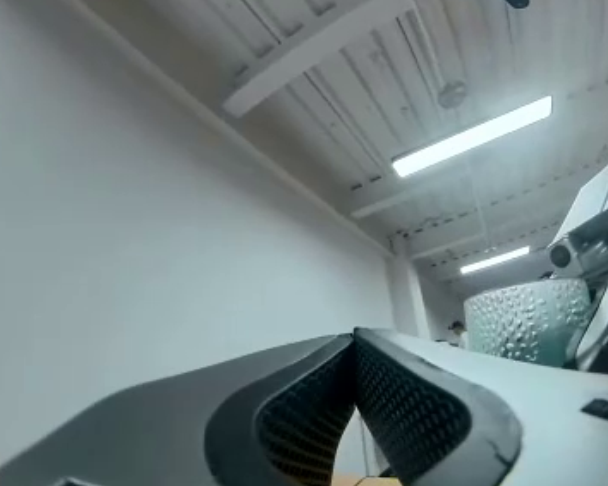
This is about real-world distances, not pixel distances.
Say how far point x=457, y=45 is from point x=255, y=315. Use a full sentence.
distance from point x=457, y=45 to point x=255, y=315 is roughly 2.07m
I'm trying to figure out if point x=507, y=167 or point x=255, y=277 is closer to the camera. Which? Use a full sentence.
Of point x=507, y=167 and point x=255, y=277, the camera is closer to point x=255, y=277.
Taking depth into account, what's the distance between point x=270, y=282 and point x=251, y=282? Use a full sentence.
As the crow flies, point x=270, y=282 to point x=251, y=282 is 0.14m.
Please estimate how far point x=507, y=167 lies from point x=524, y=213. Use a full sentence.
Between point x=507, y=167 and point x=524, y=213, the distance is 0.78m.
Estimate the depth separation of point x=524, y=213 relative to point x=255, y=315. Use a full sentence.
Taking point x=255, y=315 as the reference, point x=524, y=213 is farther away by 0.93m.
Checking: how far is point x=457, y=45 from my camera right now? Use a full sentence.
From the lens, point x=457, y=45 is about 1.14m away.
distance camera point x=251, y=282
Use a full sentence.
Point x=251, y=282 is at a depth of 1.54m.
